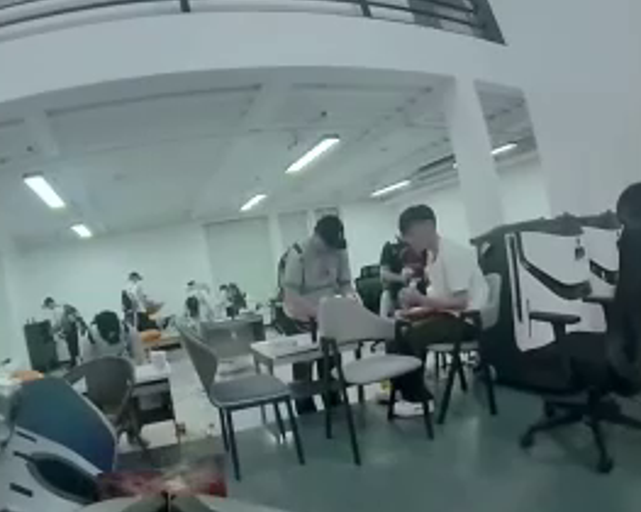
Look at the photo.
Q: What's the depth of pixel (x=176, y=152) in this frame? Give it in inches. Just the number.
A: 160.9
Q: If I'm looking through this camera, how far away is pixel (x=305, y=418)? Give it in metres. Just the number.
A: 2.635
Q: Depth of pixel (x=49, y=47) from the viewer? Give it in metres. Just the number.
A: 1.900
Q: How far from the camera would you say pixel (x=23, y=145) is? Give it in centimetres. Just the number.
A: 270.2
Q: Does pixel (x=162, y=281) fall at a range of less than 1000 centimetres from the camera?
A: yes
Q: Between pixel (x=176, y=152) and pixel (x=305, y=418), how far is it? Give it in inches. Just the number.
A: 127.4
